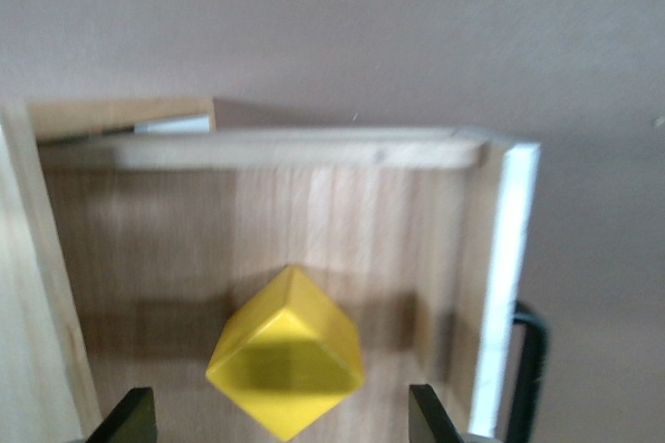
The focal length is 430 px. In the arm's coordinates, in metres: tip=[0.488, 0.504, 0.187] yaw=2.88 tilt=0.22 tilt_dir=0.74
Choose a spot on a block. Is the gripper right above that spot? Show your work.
Block: pixel (285, 350)
Spot straight below the gripper: (286, 378)
Gap right in the image ≈ 0.001 m
Gap up in the image ≈ 0.014 m
Image right, in the arm's axes = (cos(yaw), sin(yaw)) = (cos(2.88), sin(2.88)) = (-0.966, 0.259)
Image up, in the arm's axes = (-sin(yaw), cos(yaw)) = (-0.259, -0.966)
Move = gap right · image right + gap up · image up = 0.001 · (-0.966, 0.259) + 0.014 · (-0.259, -0.966) = (-0.005, -0.013) m
New position = tip + move = (0.488, 0.504) + (-0.005, -0.013) = (0.483, 0.491) m
Length of the move = √((-0.005)² + (-0.013)²) = 0.014 m
Lined up (within 0.02 m)? 0.014 < 0.02, so yes
